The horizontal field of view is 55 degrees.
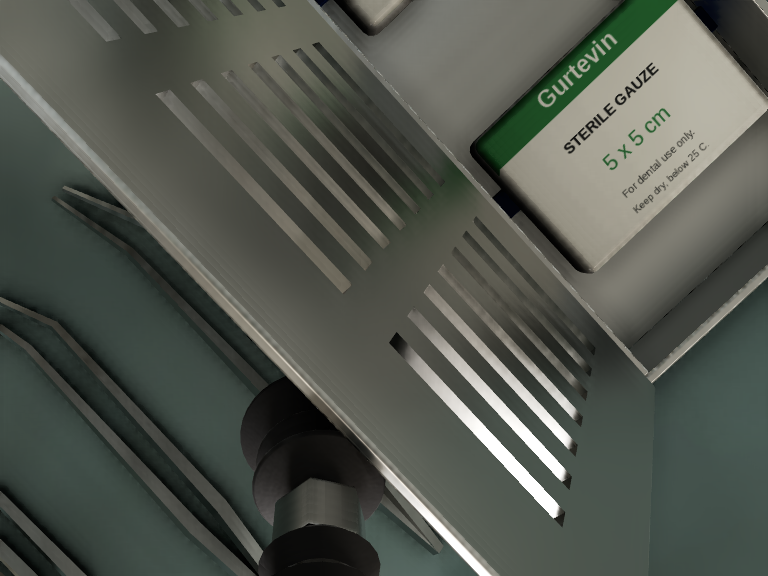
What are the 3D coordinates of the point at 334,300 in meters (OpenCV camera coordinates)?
(-0.008, 0.002, 0.119)

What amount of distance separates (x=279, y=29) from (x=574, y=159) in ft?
0.287

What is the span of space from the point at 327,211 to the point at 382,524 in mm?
122

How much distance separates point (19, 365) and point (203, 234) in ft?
0.442

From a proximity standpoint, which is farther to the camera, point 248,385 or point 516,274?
point 248,385

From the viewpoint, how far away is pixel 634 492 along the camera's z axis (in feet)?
0.497

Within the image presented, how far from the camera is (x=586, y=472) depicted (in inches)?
5.62

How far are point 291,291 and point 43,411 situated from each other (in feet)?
0.445

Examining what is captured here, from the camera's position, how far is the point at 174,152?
0.112 metres

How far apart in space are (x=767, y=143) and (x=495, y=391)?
0.135m

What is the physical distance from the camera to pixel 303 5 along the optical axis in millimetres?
178

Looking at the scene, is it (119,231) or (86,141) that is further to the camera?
(119,231)

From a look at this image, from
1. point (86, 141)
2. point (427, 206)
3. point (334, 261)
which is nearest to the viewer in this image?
point (86, 141)

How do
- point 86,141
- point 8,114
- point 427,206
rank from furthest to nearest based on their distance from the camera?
point 8,114 > point 427,206 > point 86,141

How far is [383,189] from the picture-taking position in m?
0.152

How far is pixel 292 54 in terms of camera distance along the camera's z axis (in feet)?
0.520

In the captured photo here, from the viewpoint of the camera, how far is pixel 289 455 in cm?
10.6

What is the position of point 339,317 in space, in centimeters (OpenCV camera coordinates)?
(-0.7, 0.5, 11.7)

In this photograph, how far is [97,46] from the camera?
11.4 cm

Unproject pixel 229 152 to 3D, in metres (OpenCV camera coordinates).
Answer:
(-0.026, -0.023, 0.122)

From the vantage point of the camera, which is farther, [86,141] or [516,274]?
[516,274]

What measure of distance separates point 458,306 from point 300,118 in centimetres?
4.9

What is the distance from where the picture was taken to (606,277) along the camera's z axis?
0.708ft
